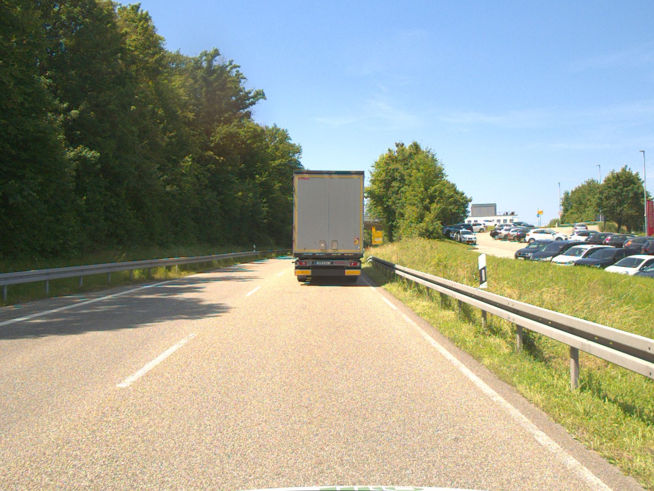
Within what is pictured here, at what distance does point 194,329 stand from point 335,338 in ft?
8.76

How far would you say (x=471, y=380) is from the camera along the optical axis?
743 cm

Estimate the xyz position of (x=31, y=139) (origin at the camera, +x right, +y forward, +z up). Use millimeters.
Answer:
(-10697, 24037, 3662)

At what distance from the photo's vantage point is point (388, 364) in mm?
8520

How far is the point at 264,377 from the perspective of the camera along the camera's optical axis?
758 cm

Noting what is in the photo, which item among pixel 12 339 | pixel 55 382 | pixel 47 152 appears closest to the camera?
pixel 55 382

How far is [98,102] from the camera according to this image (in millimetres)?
33678

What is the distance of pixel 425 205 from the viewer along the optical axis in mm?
64234

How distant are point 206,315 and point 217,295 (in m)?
5.71

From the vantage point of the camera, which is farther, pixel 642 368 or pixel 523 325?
pixel 523 325

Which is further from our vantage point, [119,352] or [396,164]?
[396,164]

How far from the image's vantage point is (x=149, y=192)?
142 feet

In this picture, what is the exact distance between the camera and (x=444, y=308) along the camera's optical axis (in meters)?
14.9

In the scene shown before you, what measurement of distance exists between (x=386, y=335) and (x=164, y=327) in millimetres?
3993

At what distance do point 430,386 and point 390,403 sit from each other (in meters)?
0.83

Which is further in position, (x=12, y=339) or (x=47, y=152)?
(x=47, y=152)

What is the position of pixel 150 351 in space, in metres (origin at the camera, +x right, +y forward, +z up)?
(-2.47, 9.26, -1.41)

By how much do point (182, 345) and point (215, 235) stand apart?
53.0 metres

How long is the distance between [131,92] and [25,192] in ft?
39.8

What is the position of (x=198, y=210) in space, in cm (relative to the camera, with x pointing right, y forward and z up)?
(-1127, 5780, 289)

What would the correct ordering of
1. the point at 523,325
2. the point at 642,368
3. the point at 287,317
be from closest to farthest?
the point at 642,368, the point at 523,325, the point at 287,317

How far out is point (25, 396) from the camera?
6655mm

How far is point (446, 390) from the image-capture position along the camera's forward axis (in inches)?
275
